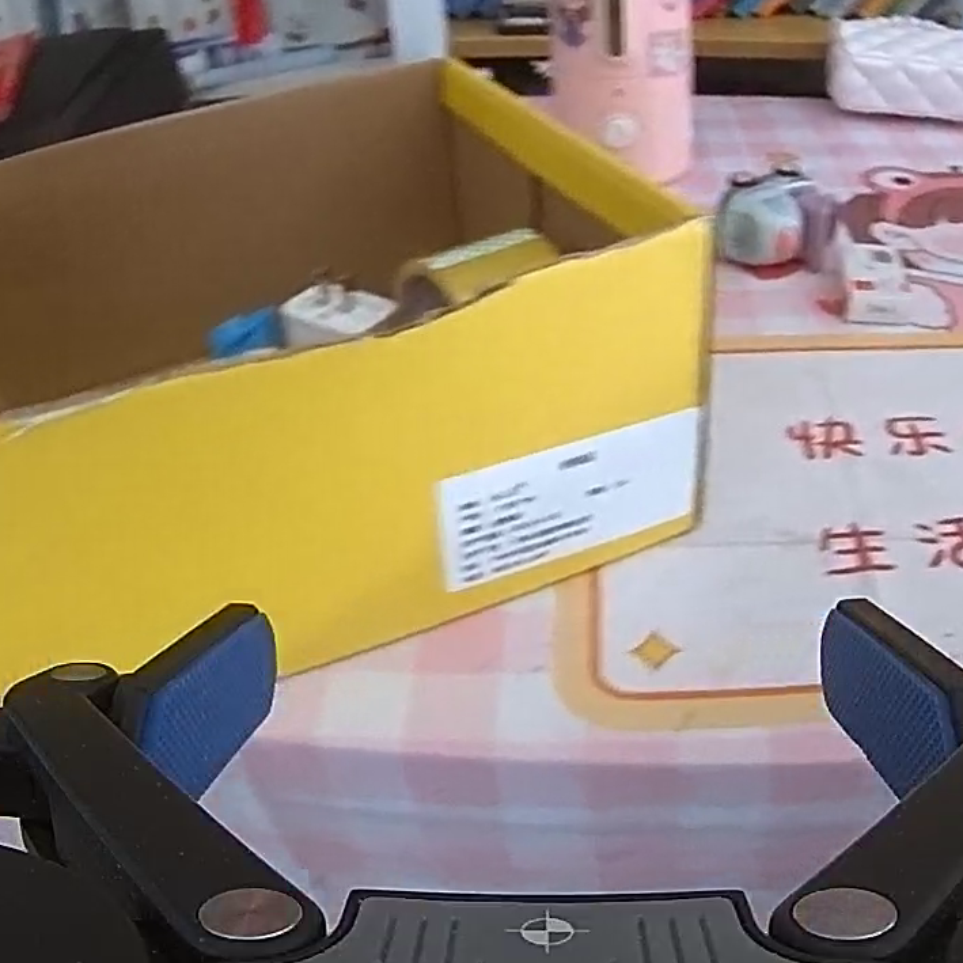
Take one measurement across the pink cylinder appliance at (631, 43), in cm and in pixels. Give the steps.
Real size: about 8.1 cm
Opposite edges: (552, 46), (691, 42)
Apparent size = sqrt((691 - 552)^2 + (46 - 42)^2) = 139 px
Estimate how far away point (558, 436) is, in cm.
29.6
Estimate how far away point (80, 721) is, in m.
0.08
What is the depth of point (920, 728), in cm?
10.5
